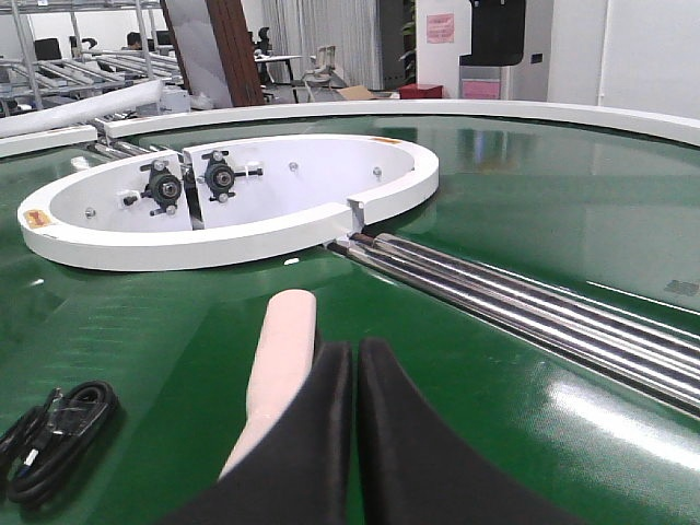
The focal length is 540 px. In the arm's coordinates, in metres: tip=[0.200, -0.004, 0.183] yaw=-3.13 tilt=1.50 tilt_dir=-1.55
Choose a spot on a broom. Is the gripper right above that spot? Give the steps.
Broom: at (280, 361)
Spot straight below the gripper: below the image
Gap right in the image ≈ -0.049 m
Gap up in the image ≈ 0.180 m
Image right, in the arm's axes = (cos(yaw), sin(yaw)) = (cos(-3.13), sin(-3.13)) = (-1.000, -0.012)
Image up, in the arm's axes = (-sin(yaw), cos(yaw)) = (0.012, -1.000)
Move = gap right × image right + gap up × image up = -0.049 × (-1.000, -0.012) + 0.180 × (0.012, -1.000) = (0.051, -0.179) m
Goal = tip + move = (0.200, -0.004) + (0.051, -0.179) = (0.251, -0.183) m
Distance to move = √(0.051² + (-0.179)²) = 0.186 m
Lined up (within 0.02 m)? 0.186 ≥ 0.02, so no
